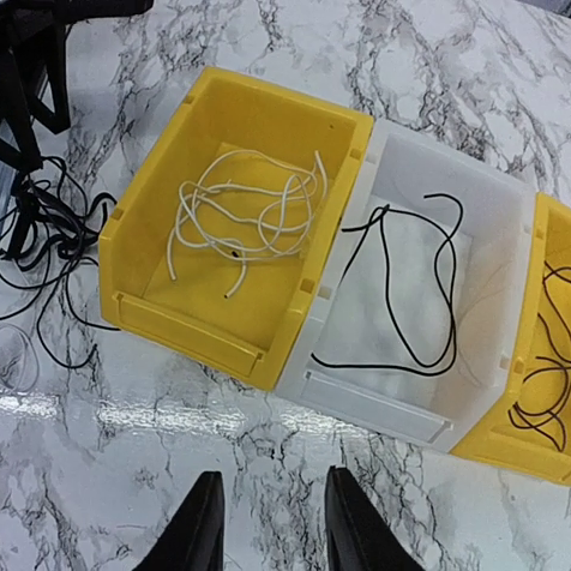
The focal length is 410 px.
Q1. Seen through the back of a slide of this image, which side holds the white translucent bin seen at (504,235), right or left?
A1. left

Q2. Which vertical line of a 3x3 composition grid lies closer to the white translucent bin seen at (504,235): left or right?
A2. right

